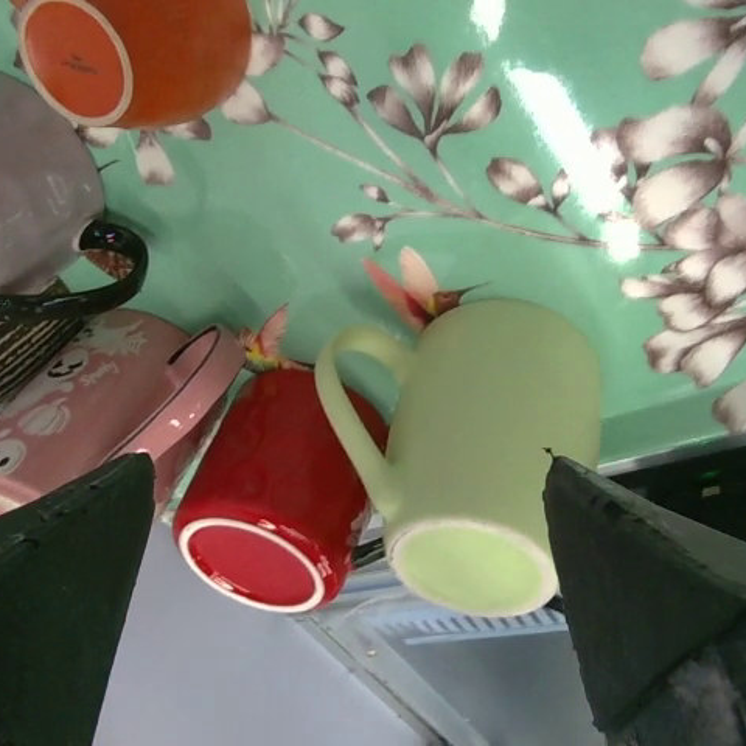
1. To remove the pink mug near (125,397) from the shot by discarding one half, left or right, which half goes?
left
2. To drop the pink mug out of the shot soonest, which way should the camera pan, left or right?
right
